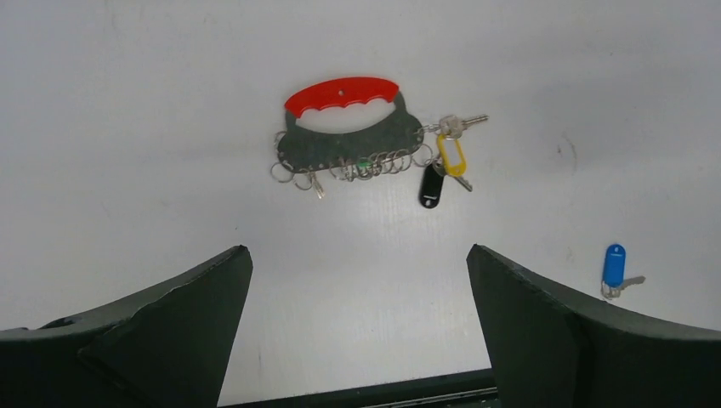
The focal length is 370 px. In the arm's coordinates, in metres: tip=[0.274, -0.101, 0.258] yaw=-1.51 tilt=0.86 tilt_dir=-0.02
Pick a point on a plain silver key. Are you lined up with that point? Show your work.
Plain silver key: pixel (459, 126)
Spot straight below the gripper: (342, 220)
Gap right in the picture ≈ 0.124 m
Gap up in the picture ≈ 0.101 m
Picture right, in the arm's axes = (cos(yaw), sin(yaw)) = (cos(-1.51), sin(-1.51)) = (0.061, -0.998)
Picture up, in the arm's axes = (-sin(yaw), cos(yaw)) = (0.998, 0.061)
Move = gap right × picture right + gap up × picture up = 0.124 × (0.061, -0.998) + 0.101 × (0.998, 0.061) = (0.108, -0.118) m
Target = tip + move = (0.274, -0.101) + (0.108, -0.118) = (0.382, -0.219) m
Distance to move = √(0.108² + (-0.118)²) = 0.160 m
Lined up (within 0.02 m)? 0.160 ≥ 0.02, so no
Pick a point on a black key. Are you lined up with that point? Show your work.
Black key: pixel (431, 186)
Spot straight below the gripper: (342, 220)
Gap right in the picture ≈ 0.094 m
Gap up in the picture ≈ 0.036 m
Picture right, in the arm's axes = (cos(yaw), sin(yaw)) = (cos(-1.51), sin(-1.51)) = (0.061, -0.998)
Picture up, in the arm's axes = (-sin(yaw), cos(yaw)) = (0.998, 0.061)
Move = gap right × picture right + gap up × picture up = 0.094 × (0.061, -0.998) + 0.036 × (0.998, 0.061) = (0.042, -0.092) m
Target = tip + move = (0.274, -0.101) + (0.042, -0.092) = (0.316, -0.193) m
Distance to move = √(0.042² + (-0.092)²) = 0.101 m
Lined up (within 0.02 m)? 0.101 ≥ 0.02, so no
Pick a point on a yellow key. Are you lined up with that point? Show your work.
Yellow key: pixel (452, 155)
Spot straight below the gripper: (342, 220)
Gap right in the picture ≈ 0.117 m
Gap up in the picture ≈ 0.070 m
Picture right, in the arm's axes = (cos(yaw), sin(yaw)) = (cos(-1.51), sin(-1.51)) = (0.061, -0.998)
Picture up, in the arm's axes = (-sin(yaw), cos(yaw)) = (0.998, 0.061)
Move = gap right × picture right + gap up × picture up = 0.117 × (0.061, -0.998) + 0.070 × (0.998, 0.061) = (0.077, -0.112) m
Target = tip + move = (0.274, -0.101) + (0.077, -0.112) = (0.351, -0.213) m
Distance to move = √(0.077² + (-0.112)²) = 0.136 m
Lined up (within 0.02 m)? 0.136 ≥ 0.02, so no
